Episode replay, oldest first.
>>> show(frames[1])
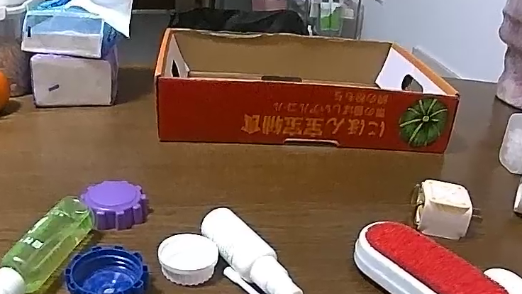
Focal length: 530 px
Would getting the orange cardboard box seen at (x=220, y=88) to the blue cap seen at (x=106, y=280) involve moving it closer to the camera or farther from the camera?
Closer.

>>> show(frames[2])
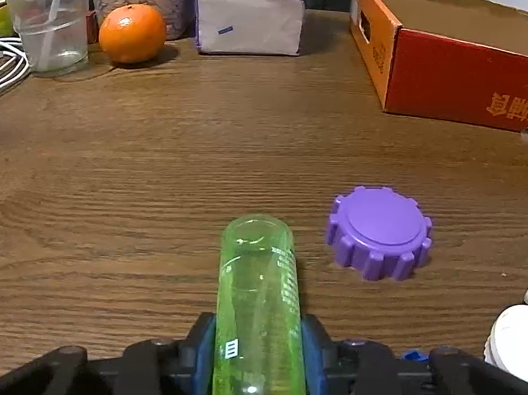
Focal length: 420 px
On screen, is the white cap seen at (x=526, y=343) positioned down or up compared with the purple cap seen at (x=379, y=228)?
Down.

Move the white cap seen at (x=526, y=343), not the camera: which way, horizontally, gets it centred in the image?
Left.

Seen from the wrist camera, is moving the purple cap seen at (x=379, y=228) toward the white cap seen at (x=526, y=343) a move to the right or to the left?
Right.

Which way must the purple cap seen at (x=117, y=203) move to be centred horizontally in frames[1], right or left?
Right.

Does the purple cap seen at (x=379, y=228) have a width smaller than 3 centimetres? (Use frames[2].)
No.

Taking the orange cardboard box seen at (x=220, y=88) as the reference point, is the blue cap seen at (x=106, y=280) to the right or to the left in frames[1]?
Left.

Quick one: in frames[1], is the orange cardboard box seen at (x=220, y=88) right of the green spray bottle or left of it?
Right.

